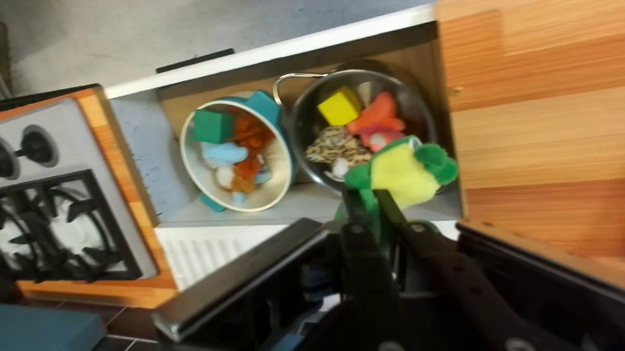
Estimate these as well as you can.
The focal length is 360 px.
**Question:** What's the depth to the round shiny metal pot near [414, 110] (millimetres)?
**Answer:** Roughly 314 mm from the viewpoint.

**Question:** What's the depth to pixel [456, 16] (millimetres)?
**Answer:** Roughly 230 mm from the viewpoint.

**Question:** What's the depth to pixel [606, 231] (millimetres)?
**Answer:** Roughly 246 mm from the viewpoint.

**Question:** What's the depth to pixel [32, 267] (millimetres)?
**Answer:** Roughly 483 mm from the viewpoint.

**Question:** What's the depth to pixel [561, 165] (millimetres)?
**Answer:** Roughly 240 mm from the viewpoint.

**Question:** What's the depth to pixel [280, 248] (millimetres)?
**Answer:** Roughly 116 mm from the viewpoint.

